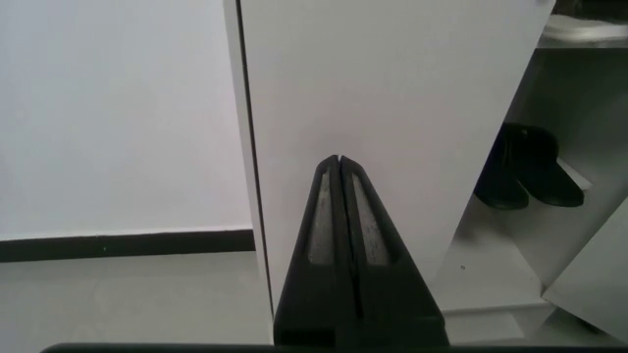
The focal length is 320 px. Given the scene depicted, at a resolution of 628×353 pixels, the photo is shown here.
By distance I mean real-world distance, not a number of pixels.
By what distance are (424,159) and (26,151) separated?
61.3cm

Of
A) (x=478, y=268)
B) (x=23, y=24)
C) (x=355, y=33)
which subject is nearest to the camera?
(x=355, y=33)

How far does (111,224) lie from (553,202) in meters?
0.732

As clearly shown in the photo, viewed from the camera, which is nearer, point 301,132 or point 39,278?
point 301,132

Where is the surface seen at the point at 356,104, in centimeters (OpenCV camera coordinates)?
(3.4, -5.8, 24.5)

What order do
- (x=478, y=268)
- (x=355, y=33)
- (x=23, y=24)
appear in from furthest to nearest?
(x=478, y=268), (x=23, y=24), (x=355, y=33)

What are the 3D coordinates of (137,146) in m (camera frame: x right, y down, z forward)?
(-0.289, -0.056, 0.533)

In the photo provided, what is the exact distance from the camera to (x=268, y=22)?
0.200m

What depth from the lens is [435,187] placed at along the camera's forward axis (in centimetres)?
31.2

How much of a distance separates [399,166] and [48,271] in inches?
29.13

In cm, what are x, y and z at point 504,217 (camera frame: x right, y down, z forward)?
(36.3, 7.0, 60.1)

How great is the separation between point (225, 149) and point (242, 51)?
0.358 m

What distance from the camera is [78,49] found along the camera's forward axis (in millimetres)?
436

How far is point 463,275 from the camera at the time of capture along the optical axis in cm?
53.2

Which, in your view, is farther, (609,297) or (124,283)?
(124,283)

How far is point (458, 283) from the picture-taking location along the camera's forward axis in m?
0.522

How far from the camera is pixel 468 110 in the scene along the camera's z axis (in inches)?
10.31

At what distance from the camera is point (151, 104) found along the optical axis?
49.1 cm

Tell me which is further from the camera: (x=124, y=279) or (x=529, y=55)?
(x=124, y=279)

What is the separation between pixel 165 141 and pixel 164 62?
134mm

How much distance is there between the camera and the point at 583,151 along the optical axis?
43.5 cm

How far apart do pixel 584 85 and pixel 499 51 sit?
12.16 inches

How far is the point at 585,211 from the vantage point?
43.1 centimetres
